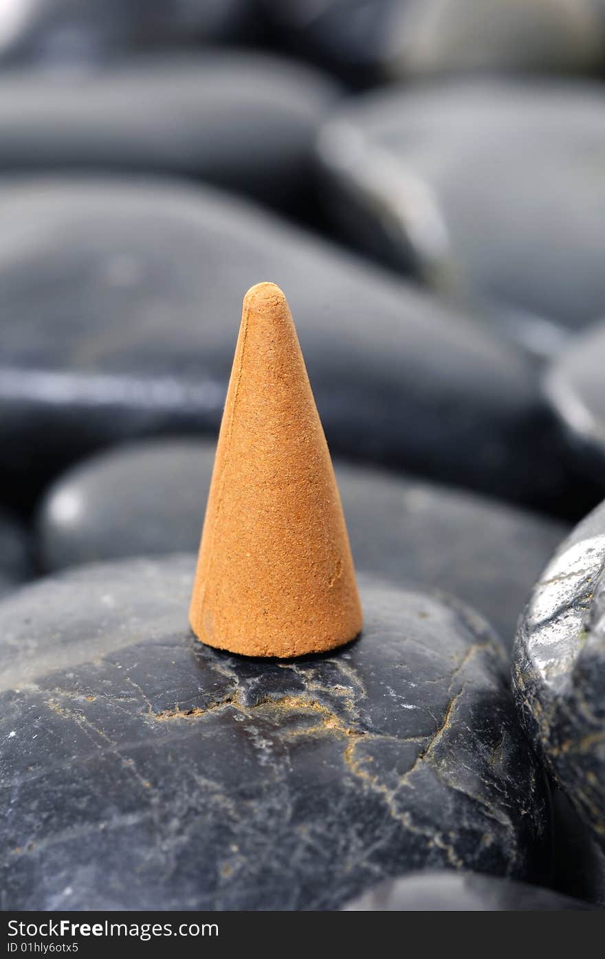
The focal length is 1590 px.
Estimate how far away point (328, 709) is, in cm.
11.6
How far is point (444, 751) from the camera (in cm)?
11.4
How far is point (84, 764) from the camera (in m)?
0.110
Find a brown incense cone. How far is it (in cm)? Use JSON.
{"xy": [273, 507], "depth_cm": 11.9}
